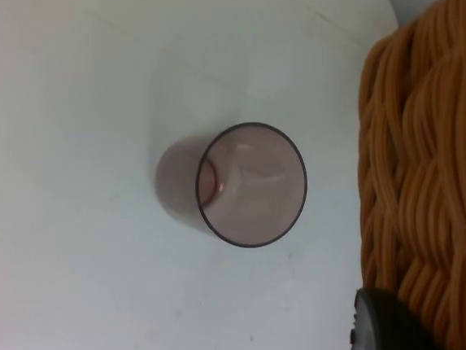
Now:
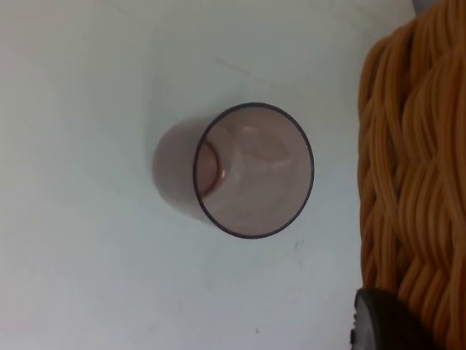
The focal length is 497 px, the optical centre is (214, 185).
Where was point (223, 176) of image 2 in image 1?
[221, 189]
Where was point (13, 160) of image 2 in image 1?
[25, 176]
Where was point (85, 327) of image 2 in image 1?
[92, 333]
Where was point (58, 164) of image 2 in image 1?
[67, 179]
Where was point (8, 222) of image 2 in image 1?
[21, 234]
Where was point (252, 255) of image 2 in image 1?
[249, 264]
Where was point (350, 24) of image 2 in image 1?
[340, 45]
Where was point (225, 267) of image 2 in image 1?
[224, 275]
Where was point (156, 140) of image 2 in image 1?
[159, 156]
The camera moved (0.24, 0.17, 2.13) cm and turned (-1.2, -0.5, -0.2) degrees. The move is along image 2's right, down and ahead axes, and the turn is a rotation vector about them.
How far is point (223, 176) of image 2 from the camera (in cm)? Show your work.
Same point in image 1: (221, 189)
Lens distortion: small
Without the rotation = (221, 189) rotated by (1.2, 0.5, 0.2) degrees = (225, 179)
Shift in y = 179 - 176 = 3 px, too small to triangulate
Estimated depth ≈ 35.2 cm
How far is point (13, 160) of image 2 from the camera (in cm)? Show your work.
Same point in image 1: (25, 176)
Lens distortion: small
Without the rotation = (25, 176) rotated by (1.2, 0.5, 0.2) degrees = (30, 165)
Shift in x = 30 - 13 = 17 px
Pixels from centre = 30 - 214 = -184 px
Depth = (focal length * move right - pixels from centre * move ahead) / shift = (497 * 0.24 - (-184) * 2.13) / 17 = (119.28 - (-391.92)) / 17 = 511.2 / 17 = 30.1 cm
